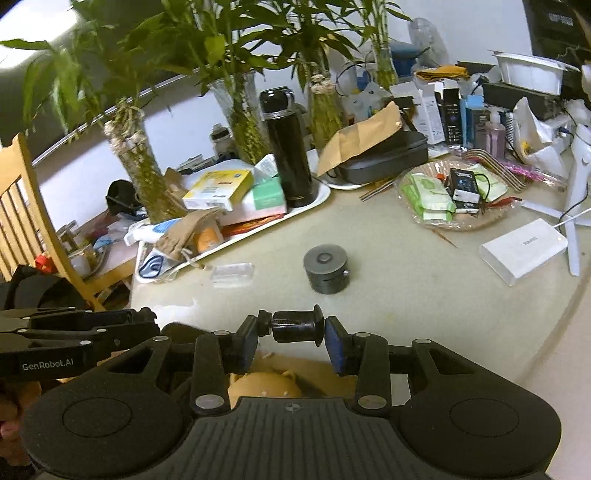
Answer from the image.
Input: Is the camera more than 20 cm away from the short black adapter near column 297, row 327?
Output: no
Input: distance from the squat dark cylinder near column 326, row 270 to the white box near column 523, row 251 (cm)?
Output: about 28.7 cm
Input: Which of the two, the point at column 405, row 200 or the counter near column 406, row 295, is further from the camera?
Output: the point at column 405, row 200
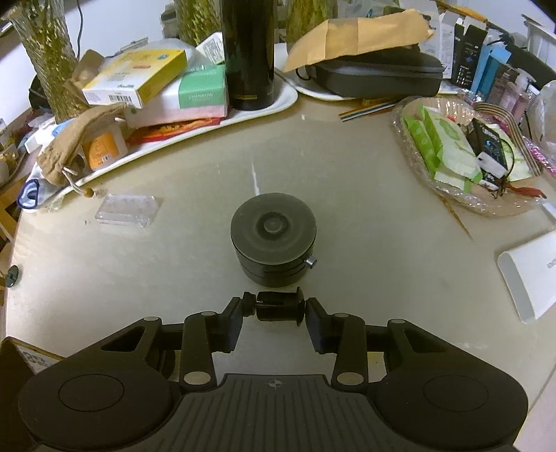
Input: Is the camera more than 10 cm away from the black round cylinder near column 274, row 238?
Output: yes
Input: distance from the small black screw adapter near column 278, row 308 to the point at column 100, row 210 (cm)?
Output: about 22.1 cm
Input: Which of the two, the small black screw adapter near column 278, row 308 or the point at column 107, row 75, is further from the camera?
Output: the point at column 107, row 75
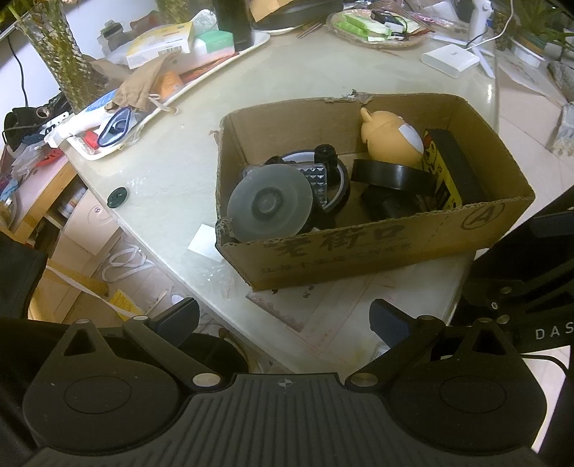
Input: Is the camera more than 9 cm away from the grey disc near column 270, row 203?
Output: yes
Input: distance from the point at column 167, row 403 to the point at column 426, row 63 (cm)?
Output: about 56.5 cm
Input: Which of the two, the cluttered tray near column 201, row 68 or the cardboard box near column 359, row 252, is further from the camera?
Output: the cluttered tray
